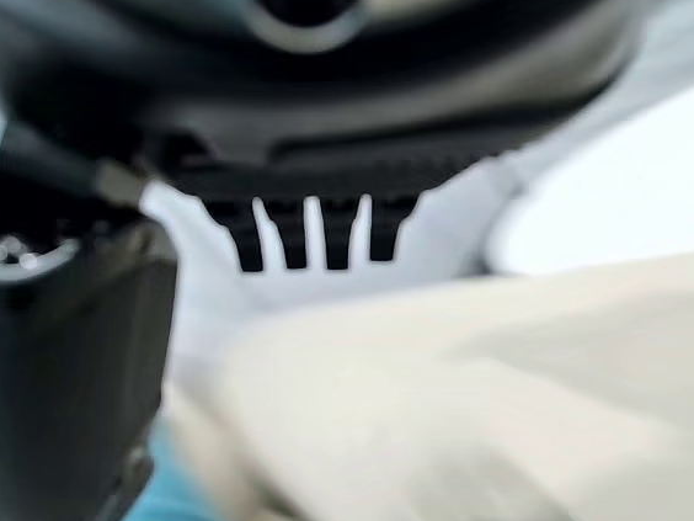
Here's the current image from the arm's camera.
1. Estimate depth: point [594, 317].
approximately 249 mm
2. If I'm looking through this camera, how far away is point [523, 505]?
approximately 191 mm
3. How far is point [73, 400] from where the picture was taken?
approximately 64 mm
